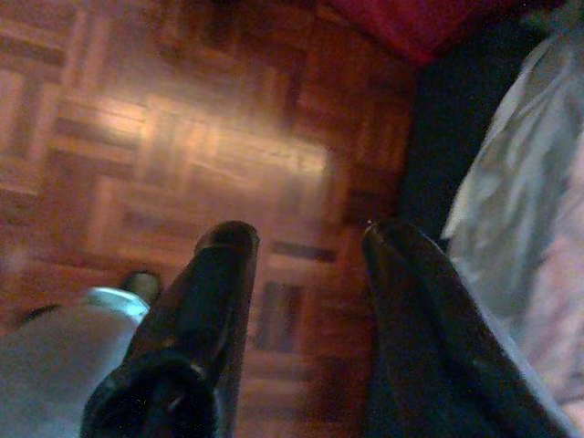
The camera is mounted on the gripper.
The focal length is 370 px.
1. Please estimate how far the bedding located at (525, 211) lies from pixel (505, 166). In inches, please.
Around 2.4 in, point to point.
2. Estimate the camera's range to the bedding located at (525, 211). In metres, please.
Looks like 0.415 m.
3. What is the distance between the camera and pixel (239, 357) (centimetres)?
Somewhere near 6.7 cm.
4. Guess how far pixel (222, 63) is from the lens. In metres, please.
Estimated at 0.616 m.
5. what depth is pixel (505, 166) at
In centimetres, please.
I'd estimate 44.3 cm.
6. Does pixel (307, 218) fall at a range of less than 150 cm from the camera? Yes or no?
Yes
